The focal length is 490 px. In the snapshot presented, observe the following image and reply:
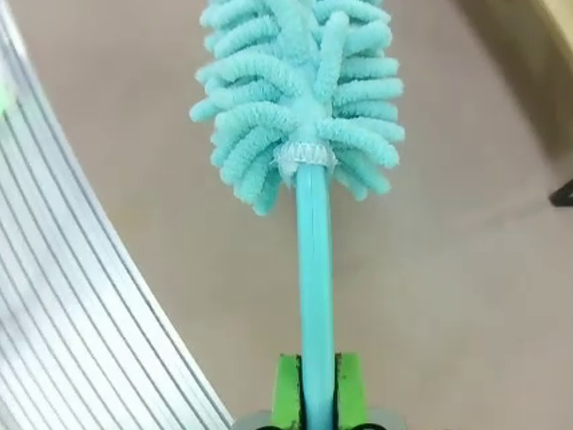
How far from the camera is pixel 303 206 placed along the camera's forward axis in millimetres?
132

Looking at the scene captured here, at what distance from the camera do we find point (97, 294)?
2.055 ft

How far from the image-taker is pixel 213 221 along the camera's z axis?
0.465 metres

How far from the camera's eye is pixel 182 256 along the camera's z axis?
1.539 ft

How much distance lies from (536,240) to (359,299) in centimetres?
18.9

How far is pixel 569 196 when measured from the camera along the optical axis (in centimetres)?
39.5

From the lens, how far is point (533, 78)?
0.431 m

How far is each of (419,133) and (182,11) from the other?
26.6cm

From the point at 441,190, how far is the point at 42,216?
530 mm

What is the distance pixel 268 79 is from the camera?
0.434 ft

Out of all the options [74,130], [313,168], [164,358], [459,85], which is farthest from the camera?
[164,358]

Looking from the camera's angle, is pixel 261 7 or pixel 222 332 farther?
pixel 222 332

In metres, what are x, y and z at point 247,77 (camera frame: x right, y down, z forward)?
(-0.011, -0.040, 0.137)

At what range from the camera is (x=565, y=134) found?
0.430 m

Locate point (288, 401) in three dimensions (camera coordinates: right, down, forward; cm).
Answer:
(0.0, 4.7, 11.7)

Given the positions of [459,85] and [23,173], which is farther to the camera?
[23,173]

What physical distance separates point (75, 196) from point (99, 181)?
0.181 m
